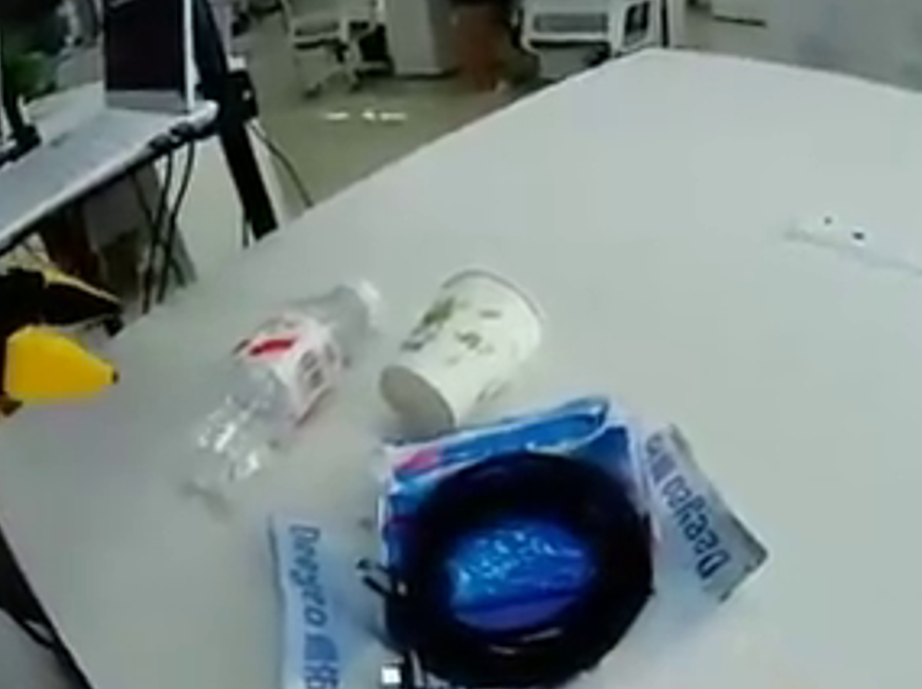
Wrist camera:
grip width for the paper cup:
2.1 in
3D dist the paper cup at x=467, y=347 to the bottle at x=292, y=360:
4.2 in
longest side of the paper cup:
3.9 in
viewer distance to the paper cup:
14.2 in
